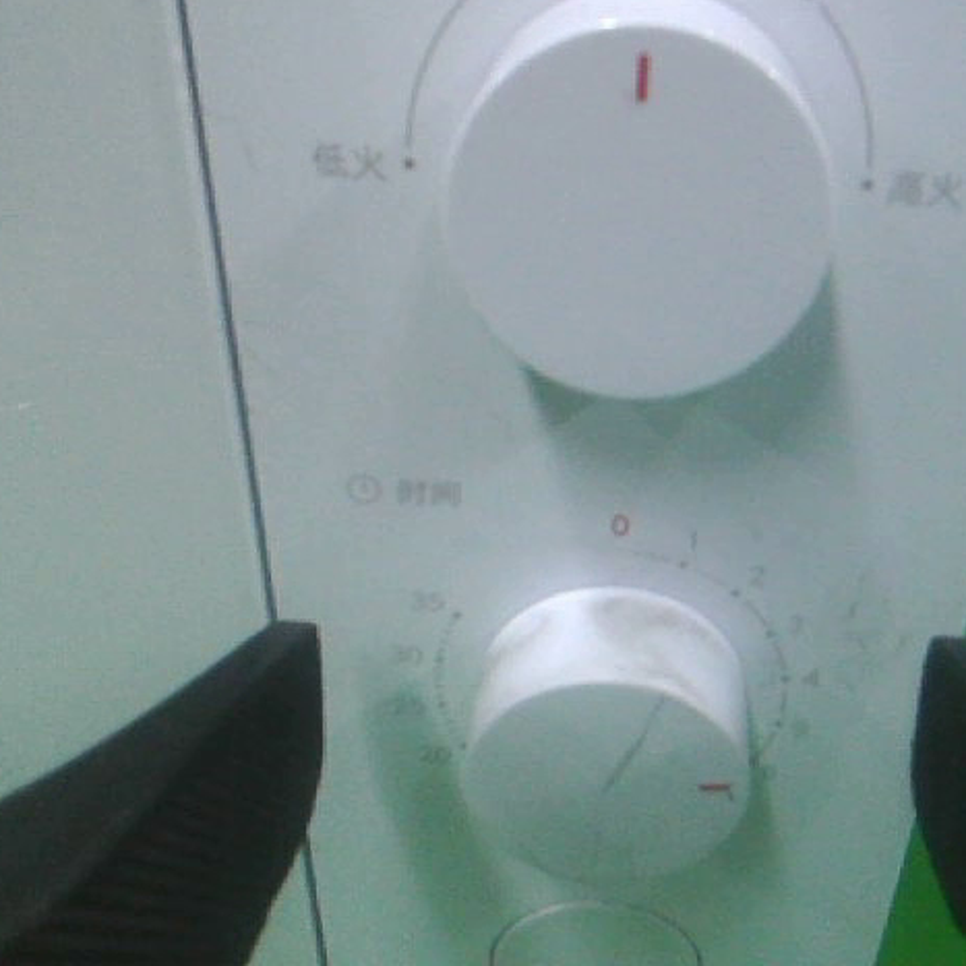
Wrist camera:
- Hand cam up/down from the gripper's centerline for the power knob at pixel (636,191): Up.
